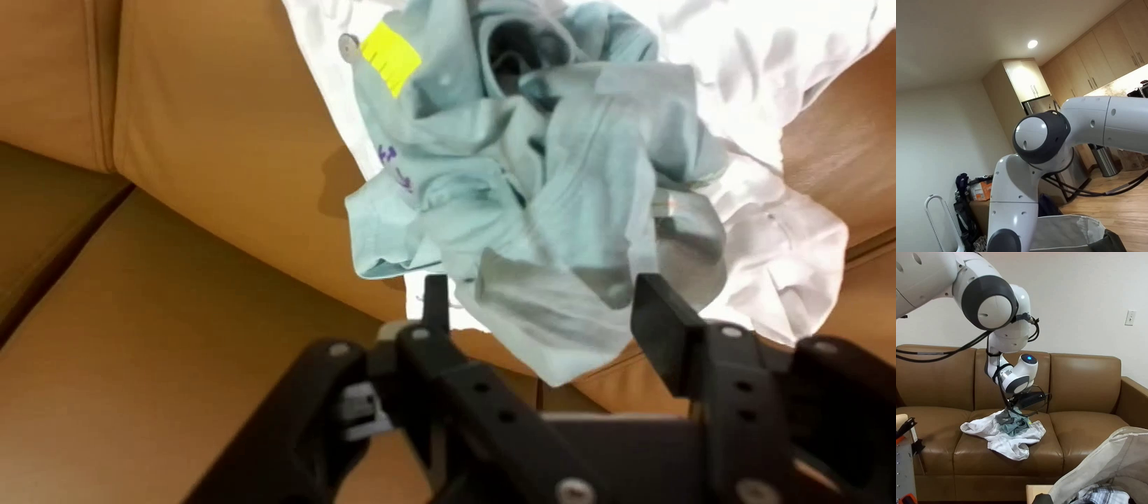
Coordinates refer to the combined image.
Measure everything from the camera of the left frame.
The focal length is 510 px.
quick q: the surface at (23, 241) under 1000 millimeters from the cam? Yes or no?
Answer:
Yes.
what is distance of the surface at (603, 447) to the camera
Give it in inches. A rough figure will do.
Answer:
4 inches.
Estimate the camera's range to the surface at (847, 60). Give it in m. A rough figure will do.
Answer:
0.27 meters.
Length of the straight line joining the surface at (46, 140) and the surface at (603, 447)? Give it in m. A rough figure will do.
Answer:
0.59 meters.
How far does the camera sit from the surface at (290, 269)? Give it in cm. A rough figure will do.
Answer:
57 centimeters.
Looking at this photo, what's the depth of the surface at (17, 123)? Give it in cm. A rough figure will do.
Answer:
47 centimeters.
